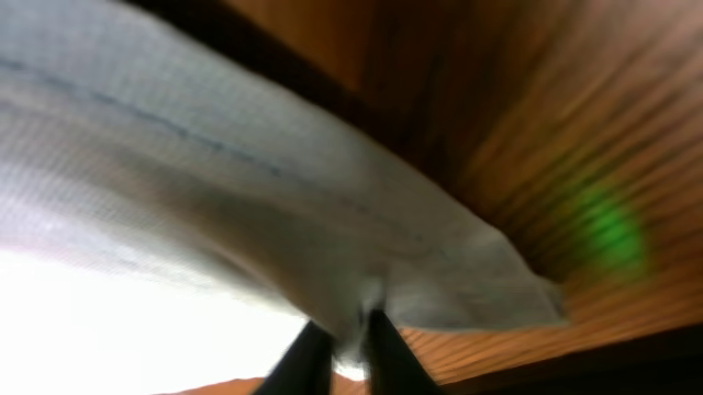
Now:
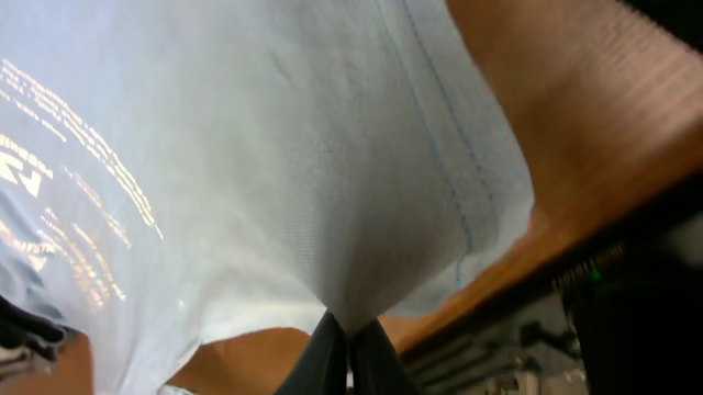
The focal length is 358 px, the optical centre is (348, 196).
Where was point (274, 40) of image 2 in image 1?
out of view
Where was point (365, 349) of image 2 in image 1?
on the gripper
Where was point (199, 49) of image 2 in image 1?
out of view
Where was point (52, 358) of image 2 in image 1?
out of view
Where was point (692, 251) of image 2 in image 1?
moved
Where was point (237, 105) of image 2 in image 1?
out of view
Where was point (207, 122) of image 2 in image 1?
out of view
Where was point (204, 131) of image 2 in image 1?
out of view
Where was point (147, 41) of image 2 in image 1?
out of view
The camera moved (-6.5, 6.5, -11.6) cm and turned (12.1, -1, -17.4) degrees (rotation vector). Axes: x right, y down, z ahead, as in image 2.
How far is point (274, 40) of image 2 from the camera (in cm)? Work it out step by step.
Match in image 1: out of view, so can't triangulate
Estimated depth: about 17.5 cm
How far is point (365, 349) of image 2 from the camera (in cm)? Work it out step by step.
Match in image 1: it moves with the camera, so can't triangulate
Estimated depth: about 6.9 cm
